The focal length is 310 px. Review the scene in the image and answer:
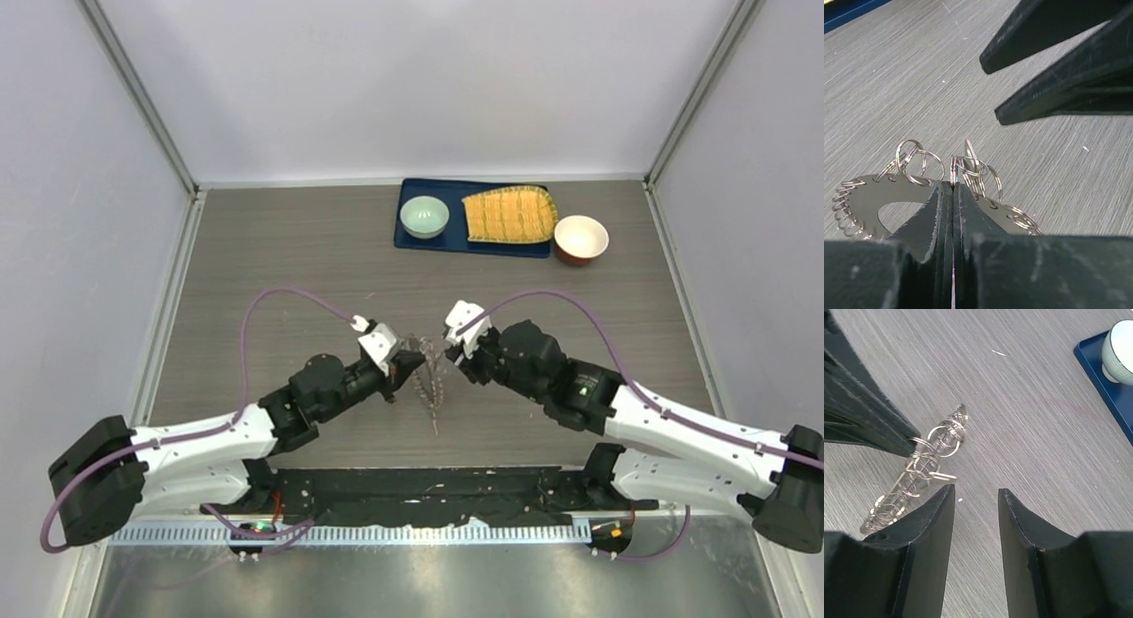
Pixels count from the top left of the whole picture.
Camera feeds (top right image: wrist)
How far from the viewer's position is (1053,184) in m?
0.339

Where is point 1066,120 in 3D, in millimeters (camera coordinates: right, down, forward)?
(107, -42, 392)

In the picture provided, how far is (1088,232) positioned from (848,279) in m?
0.314

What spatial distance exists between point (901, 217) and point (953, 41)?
0.888 ft

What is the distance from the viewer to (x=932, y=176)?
12.84 inches

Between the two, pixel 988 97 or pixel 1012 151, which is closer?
pixel 1012 151

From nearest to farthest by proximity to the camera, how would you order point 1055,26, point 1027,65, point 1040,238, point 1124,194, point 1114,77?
point 1040,238
point 1114,77
point 1055,26
point 1124,194
point 1027,65

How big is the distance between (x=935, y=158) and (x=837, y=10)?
29.5 centimetres

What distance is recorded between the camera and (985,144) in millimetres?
356

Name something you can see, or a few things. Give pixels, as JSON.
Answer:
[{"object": "keyring", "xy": [867, 207]}]

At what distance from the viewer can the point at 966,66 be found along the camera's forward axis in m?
0.422

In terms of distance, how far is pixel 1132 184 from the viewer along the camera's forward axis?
1.153ft

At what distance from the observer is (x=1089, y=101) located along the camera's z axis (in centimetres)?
14.9

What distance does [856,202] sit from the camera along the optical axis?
0.617 ft

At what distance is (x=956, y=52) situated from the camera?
0.436 meters

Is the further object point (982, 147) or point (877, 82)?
point (877, 82)

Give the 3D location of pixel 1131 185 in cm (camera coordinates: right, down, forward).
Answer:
(16.7, 3.4, 35.1)

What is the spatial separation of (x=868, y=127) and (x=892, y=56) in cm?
12.4
